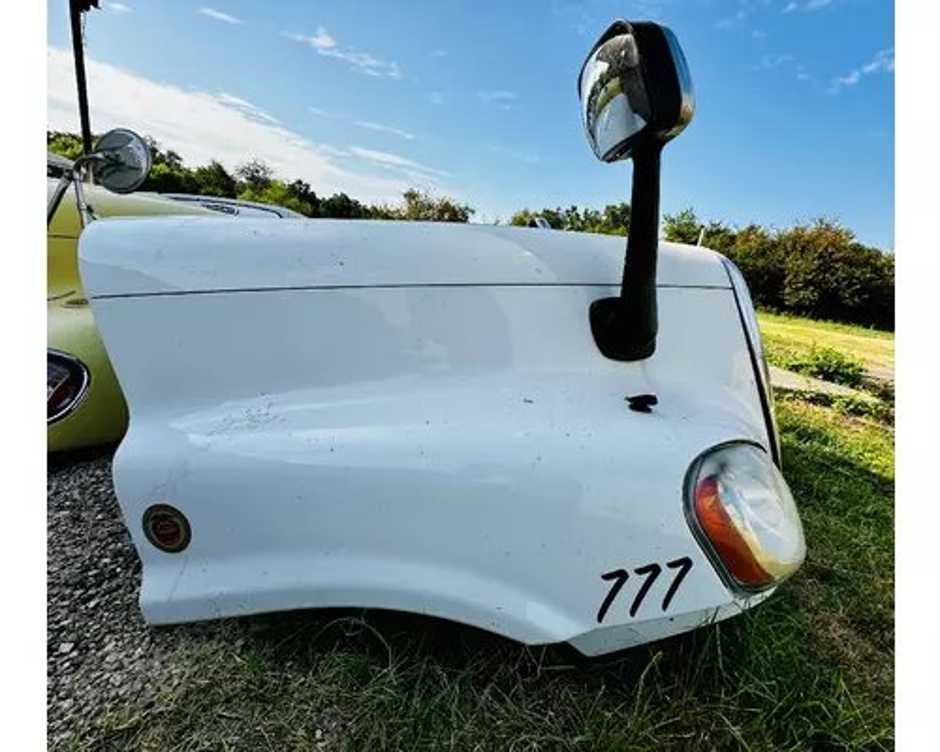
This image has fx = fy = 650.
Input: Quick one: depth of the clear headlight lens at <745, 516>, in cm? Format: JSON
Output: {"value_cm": 143.1}
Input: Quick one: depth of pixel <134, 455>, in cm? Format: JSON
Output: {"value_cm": 148.0}
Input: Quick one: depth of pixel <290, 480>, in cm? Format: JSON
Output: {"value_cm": 145.0}
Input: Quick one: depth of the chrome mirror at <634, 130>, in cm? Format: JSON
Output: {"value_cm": 142.6}
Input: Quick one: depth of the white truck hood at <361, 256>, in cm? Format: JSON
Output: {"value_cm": 159.4}
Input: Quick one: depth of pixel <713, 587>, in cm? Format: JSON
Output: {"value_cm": 143.3}
